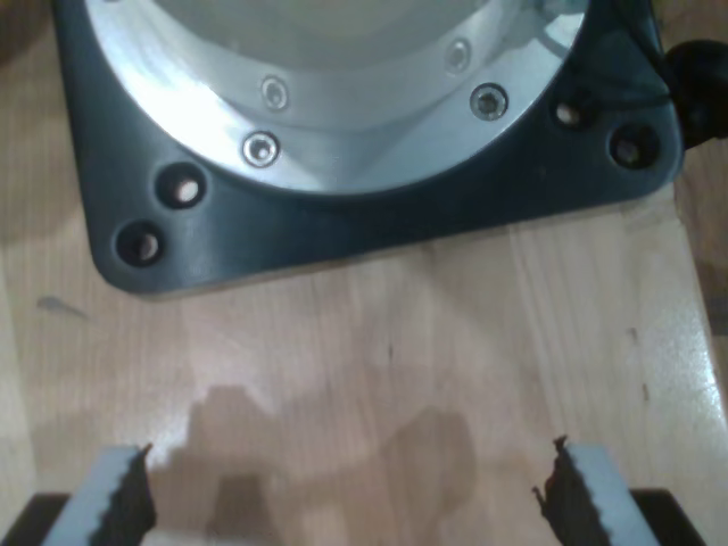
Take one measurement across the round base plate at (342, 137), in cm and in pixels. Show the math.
Actual size ≈ 9.3 cm
Edges: (134, 98), (538, 98)
Apparent size = 538 - 134 = 404 px
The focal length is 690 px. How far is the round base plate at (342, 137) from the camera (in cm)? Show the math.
Depth = focal length * actual size / apparent size = 690 * 9.3 / 404 = 15.9 cm
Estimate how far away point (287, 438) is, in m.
0.171
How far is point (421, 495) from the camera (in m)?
0.169
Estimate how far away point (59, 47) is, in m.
0.174
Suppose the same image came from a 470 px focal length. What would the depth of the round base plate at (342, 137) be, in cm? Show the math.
Depth = focal length * actual size / apparent size = 470 * 9.3 / 404 = 10.8 cm
